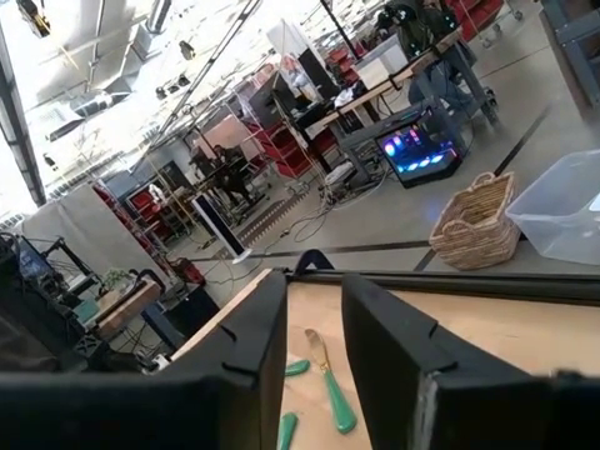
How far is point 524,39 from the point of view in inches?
178.87

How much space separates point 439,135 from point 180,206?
341.4 cm

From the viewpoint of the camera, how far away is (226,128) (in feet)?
17.672

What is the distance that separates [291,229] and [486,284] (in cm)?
426.1

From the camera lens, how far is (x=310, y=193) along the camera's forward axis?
531.3cm

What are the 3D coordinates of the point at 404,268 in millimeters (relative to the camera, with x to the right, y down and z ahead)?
(620, 257, 2468)

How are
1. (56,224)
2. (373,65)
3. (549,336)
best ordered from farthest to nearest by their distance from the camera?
(56,224) → (373,65) → (549,336)

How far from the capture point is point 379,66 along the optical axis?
3118 millimetres

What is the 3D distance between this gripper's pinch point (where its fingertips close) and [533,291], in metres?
0.369

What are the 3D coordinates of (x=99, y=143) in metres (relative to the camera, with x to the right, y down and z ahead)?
(-2.524, -1.031, 4.976)

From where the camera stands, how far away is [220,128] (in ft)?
17.652

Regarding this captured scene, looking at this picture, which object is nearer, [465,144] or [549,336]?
[549,336]

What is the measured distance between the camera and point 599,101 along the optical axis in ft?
8.780

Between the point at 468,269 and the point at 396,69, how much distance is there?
1768mm

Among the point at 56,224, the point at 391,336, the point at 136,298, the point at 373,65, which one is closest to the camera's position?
the point at 391,336

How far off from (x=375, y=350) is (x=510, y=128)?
3.666 m

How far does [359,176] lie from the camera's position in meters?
4.355

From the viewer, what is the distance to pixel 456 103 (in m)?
3.444

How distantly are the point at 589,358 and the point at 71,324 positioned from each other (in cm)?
71.2

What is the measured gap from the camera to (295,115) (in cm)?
461.5

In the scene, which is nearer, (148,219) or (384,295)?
(384,295)

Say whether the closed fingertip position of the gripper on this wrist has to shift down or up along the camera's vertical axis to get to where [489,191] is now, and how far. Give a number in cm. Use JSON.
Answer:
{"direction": "up", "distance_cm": 18.7}

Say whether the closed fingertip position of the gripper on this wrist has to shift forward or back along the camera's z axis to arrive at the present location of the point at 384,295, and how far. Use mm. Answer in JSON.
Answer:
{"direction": "back", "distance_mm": 20}

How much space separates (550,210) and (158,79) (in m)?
4.814

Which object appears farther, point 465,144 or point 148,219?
point 148,219

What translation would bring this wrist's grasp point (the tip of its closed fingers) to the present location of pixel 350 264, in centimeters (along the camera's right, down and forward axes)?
(36.0, 26.7, 287.6)

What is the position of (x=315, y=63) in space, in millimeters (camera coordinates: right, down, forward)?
(151, -1593, 4010)
